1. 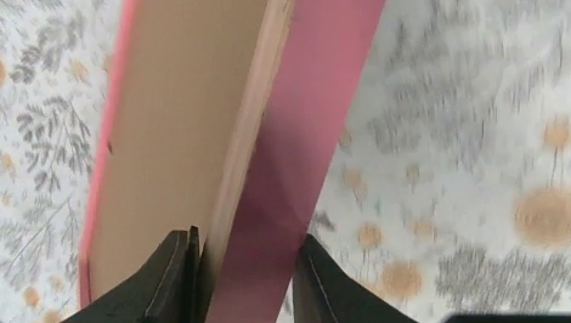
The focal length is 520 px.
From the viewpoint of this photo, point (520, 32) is 12.8 inches away.
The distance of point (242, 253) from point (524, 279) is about 11.6 inches.
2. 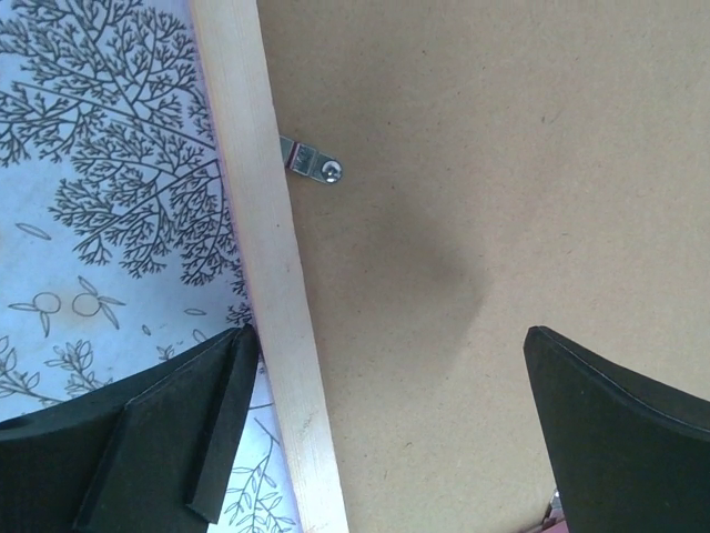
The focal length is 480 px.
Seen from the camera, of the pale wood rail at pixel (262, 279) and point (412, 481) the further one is point (412, 481).
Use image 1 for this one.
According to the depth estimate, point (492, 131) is 13.5 inches from the camera.
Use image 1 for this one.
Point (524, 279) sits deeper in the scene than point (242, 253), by 9.2 inches.
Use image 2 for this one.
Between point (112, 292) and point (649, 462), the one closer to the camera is point (649, 462).
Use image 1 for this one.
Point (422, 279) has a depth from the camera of 14.9 inches.
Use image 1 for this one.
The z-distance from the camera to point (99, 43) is 17.1 inches.
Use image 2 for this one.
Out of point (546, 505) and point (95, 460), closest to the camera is point (95, 460).
